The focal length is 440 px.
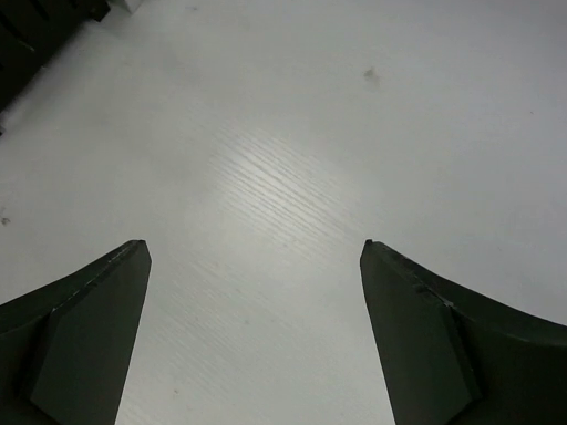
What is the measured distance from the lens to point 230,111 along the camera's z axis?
1.295 feet

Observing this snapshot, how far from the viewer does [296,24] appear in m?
0.420

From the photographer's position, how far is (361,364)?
0.333m

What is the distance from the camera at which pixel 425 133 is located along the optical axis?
0.384 metres

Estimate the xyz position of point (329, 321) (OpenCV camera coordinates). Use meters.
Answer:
(0.035, 0.083, 0.341)

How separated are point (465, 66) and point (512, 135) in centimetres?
7.6

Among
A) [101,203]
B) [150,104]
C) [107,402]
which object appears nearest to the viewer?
[107,402]

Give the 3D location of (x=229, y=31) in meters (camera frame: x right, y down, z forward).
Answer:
(-0.053, -0.179, 0.420)

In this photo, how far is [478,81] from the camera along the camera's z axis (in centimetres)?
39.8

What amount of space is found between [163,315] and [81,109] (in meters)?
0.213

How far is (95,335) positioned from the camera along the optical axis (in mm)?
101

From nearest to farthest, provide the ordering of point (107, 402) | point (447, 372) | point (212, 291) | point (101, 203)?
point (447, 372), point (107, 402), point (212, 291), point (101, 203)

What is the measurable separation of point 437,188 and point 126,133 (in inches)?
10.94

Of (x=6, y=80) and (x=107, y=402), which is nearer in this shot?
(x=107, y=402)

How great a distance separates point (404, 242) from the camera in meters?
0.358

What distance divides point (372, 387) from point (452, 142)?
211 mm

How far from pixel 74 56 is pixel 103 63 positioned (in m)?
0.033

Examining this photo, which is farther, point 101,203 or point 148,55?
point 148,55

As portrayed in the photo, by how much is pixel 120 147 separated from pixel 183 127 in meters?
0.061

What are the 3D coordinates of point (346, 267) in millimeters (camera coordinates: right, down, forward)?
(49, 43, 353)

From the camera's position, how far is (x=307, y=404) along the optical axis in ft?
1.066

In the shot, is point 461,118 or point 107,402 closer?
point 107,402

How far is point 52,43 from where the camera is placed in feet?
1.282
